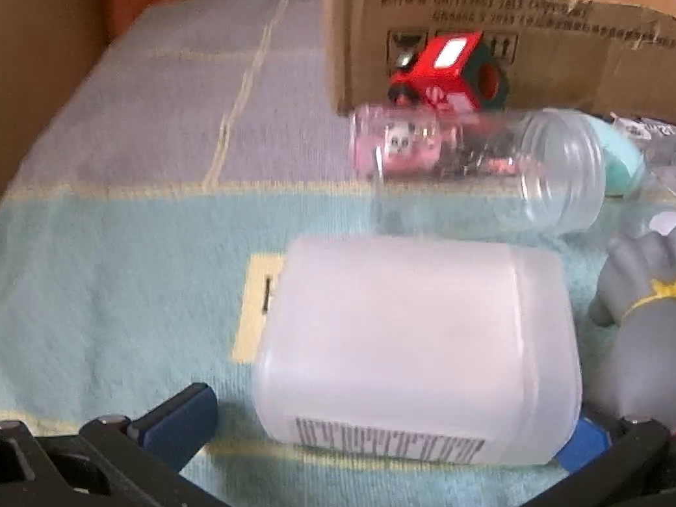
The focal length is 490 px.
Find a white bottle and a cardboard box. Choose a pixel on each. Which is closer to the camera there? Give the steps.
White bottle: pixel (398, 346), depth ≈ 12.1 cm
Cardboard box: pixel (582, 32), depth ≈ 22.0 cm
Depths: 12.1 < 22.0
Closer to the camera: white bottle
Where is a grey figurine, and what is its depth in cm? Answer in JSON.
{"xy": [675, 366], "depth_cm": 11.8}
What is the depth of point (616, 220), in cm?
21.2
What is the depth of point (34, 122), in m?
0.472
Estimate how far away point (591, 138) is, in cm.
16.9
